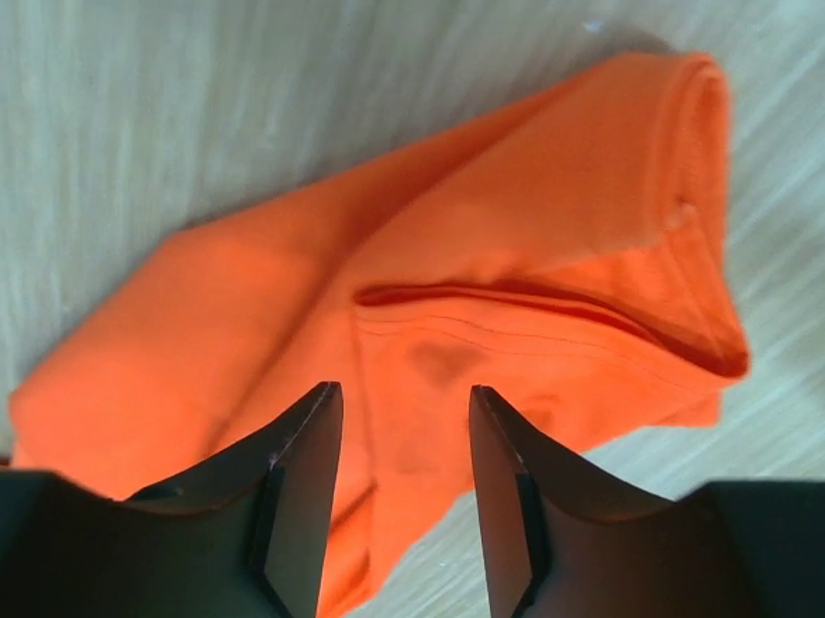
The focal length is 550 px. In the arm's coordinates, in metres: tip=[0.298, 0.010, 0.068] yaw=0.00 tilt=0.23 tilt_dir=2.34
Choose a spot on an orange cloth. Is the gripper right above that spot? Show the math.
Orange cloth: pixel (528, 252)
Going straight down, the gripper lands at: (421, 319)
Offset right in the image ≈ 0.029 m
Offset up in the image ≈ 0.028 m
Image right, in the arm's axes = (cos(yaw), sin(yaw)) = (cos(0.00), sin(0.00)) = (1.000, 0.000)
Image up, in the arm's axes = (-sin(yaw), cos(yaw)) = (0.000, 1.000)
Move = offset right · image right + offset up · image up = 0.029 · (1.000, 0.000) + 0.028 · (0.000, 1.000) = (0.029, 0.028) m
Goal = tip + move = (0.298, 0.010) + (0.029, 0.028) = (0.327, 0.038) m
Distance to move = √(0.029² + 0.028²) = 0.040 m
Lined up (within 0.02 m)? 0.040 ≥ 0.02, so no
